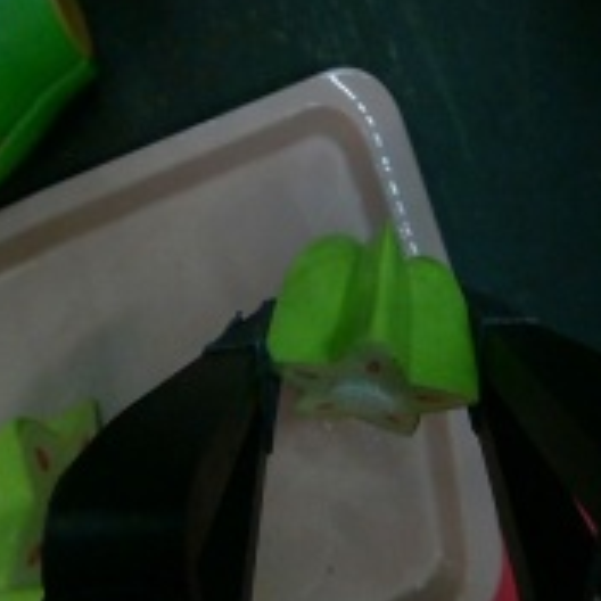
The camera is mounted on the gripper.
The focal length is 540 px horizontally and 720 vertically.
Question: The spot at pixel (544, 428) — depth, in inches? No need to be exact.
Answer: 4 in.

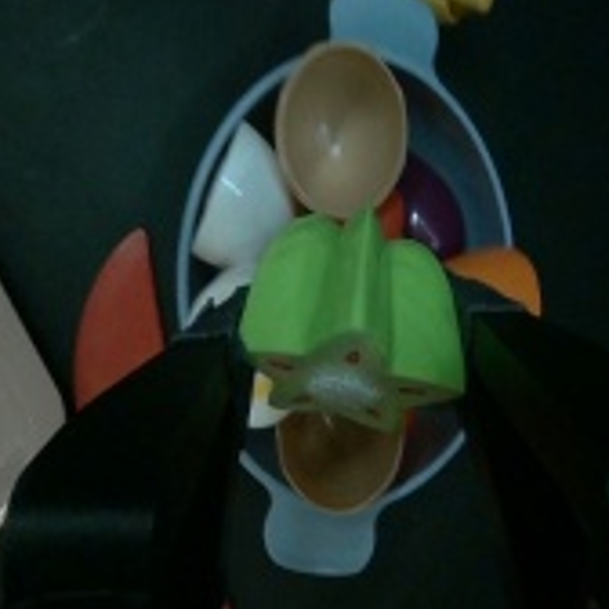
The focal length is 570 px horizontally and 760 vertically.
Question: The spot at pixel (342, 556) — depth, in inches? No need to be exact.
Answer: 11 in.

